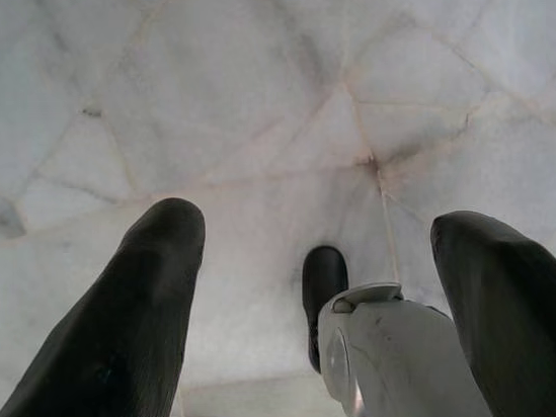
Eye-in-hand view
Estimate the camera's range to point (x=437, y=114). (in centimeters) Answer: It's about 62.7 centimeters away.
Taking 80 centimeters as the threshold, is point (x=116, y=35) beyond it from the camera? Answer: No.
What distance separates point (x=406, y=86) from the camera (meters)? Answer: I'd say 0.631 meters.
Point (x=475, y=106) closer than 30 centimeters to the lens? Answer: No.
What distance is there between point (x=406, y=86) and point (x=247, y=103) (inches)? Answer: That's roughly 9.8 inches.
